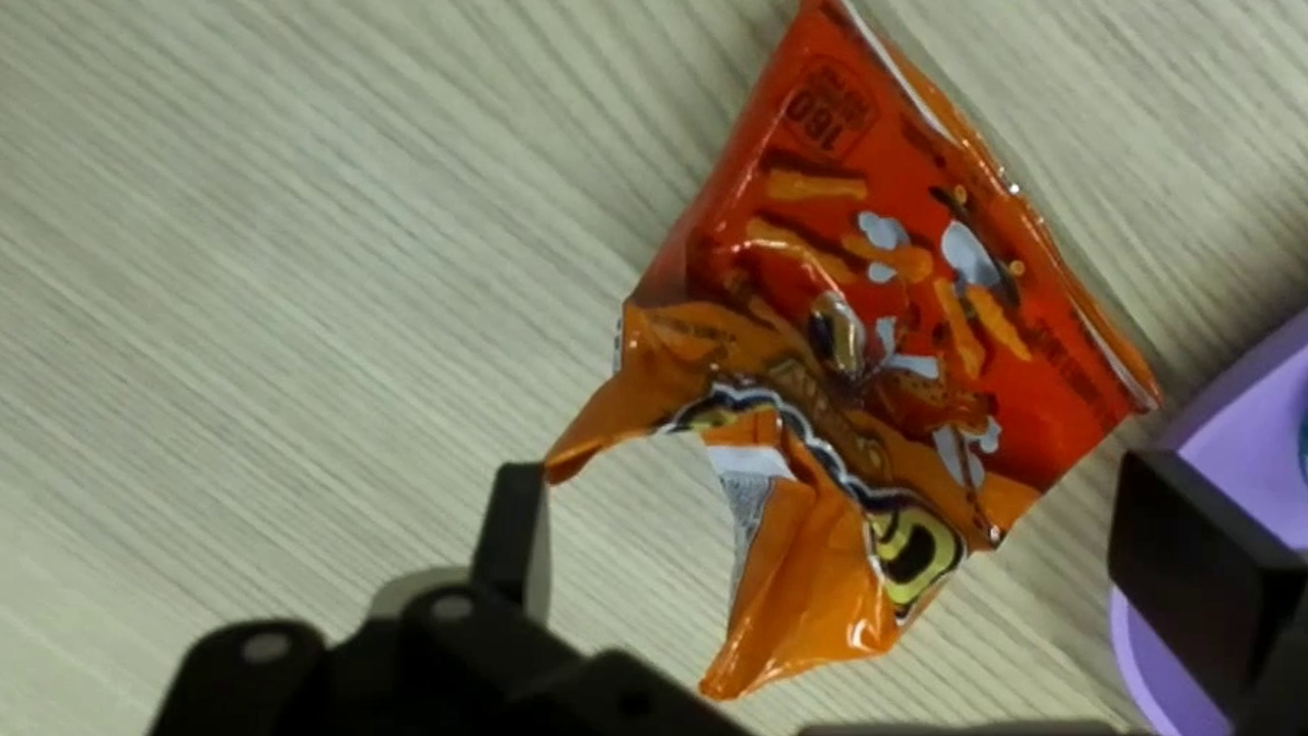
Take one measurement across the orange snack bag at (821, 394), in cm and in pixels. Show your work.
True size: about 8.3 cm
Edge pixels: (672, 230), (970, 557)
Size in the image = sqrt((970 - 672)^2 + (557 - 230)^2) = 442 px
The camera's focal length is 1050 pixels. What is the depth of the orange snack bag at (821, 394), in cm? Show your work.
Depth = focal length * true size / size in the image = 1050 * 8.3 / 442 = 19.7 cm
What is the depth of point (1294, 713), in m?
0.085
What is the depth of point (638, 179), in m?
0.234
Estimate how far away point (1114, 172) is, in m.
0.223
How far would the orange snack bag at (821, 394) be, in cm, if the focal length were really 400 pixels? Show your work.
Depth = focal length * true size / size in the image = 400 * 8.3 / 442 = 7.5 cm
